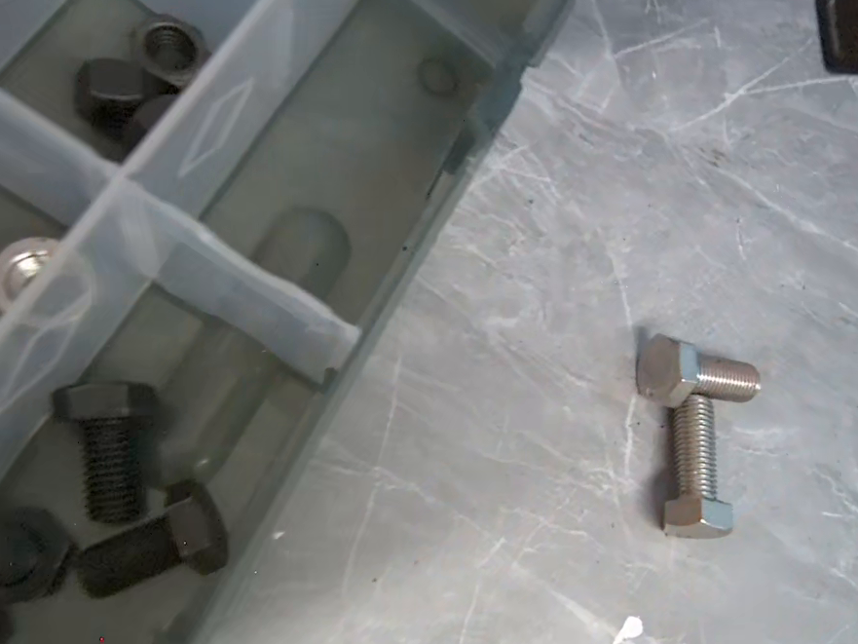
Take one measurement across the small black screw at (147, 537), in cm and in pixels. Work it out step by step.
Actual size ≈ 3.6 cm
Edge pixels: (80, 552), (223, 522)
Size in the image = √((223 - 80)² + (552 - 522)²) = 146 px
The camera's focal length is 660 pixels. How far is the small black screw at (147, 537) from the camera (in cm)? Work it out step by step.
Distance from the camera = focal length × actual size / size in the image = 660 × 3.6 / 146 = 16.3 cm
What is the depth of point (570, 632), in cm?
23.0
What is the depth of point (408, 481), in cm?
21.8
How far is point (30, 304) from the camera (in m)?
0.136
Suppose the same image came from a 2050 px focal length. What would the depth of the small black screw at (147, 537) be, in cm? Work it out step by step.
Distance from the camera = focal length × actual size / size in the image = 2050 × 3.6 / 146 = 50.5 cm
